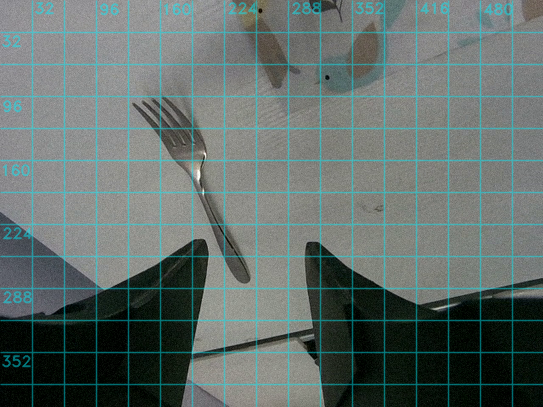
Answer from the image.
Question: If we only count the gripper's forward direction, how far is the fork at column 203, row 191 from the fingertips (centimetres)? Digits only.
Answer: 8.4

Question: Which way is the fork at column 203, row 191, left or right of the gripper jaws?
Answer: left

